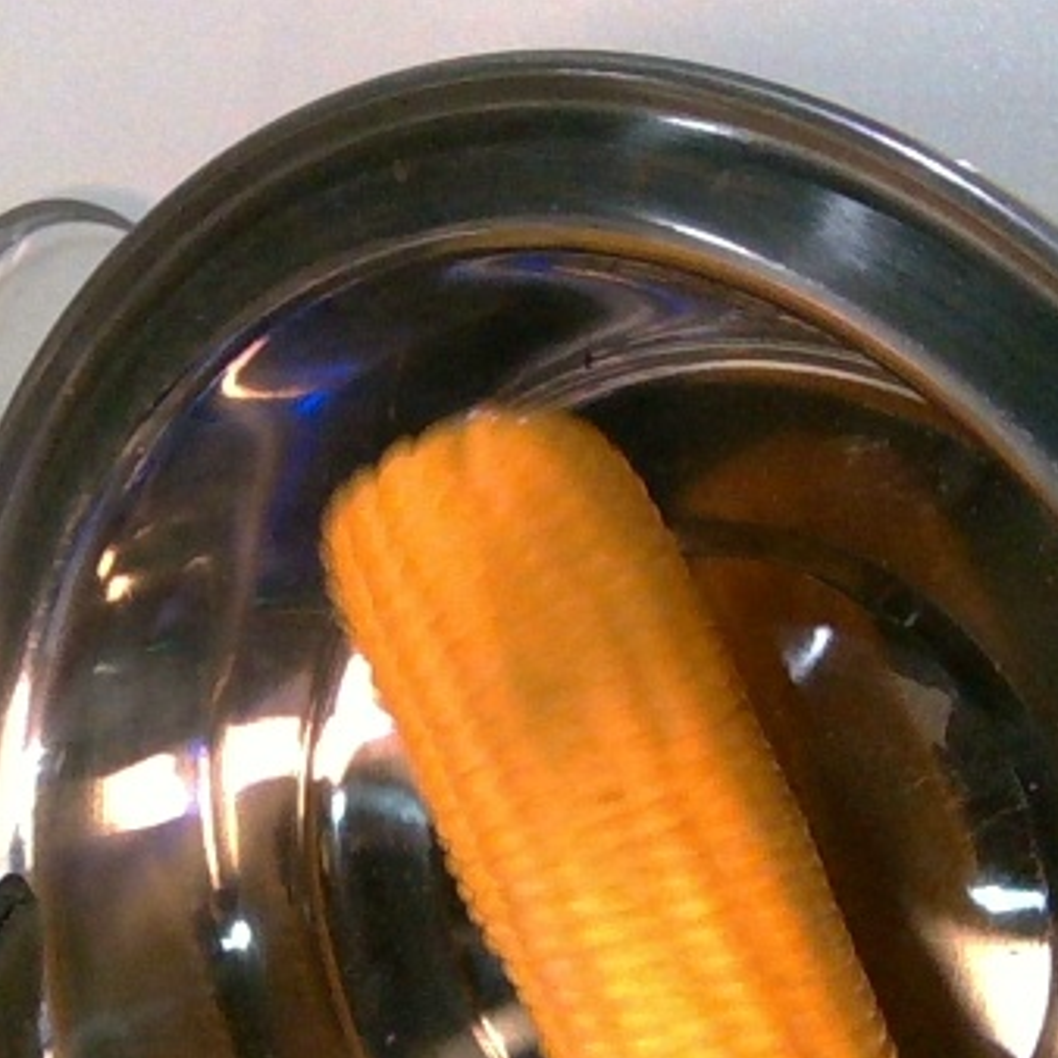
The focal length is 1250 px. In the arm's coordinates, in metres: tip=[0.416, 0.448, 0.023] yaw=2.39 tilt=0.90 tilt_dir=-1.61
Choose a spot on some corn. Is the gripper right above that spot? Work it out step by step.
Corn: pixel (549, 912)
Spot straight below the gripper: (998, 865)
Error right in the picture ≈ -0.048 m
Error up in the picture ≈ -0.008 m
Picture right, in the arm's axes = (cos(yaw), sin(yaw)) = (cos(2.39), sin(2.39)) = (-0.731, 0.683)
Picture up, in the arm's axes = (-sin(yaw), cos(yaw)) = (-0.683, -0.731)
Move = error right · picture right + error up · picture up = -0.048 · (-0.731, 0.683) + (-0.008) · (-0.683, -0.731) = (0.041, -0.027) m
New position = tip + move = (0.416, 0.448) + (0.041, -0.027) = (0.457, 0.421) m
Distance to move = √(0.041² + (-0.027)²) = 0.049 m
Lined up (within 0.02 m)? 0.049 ≥ 0.02, so no
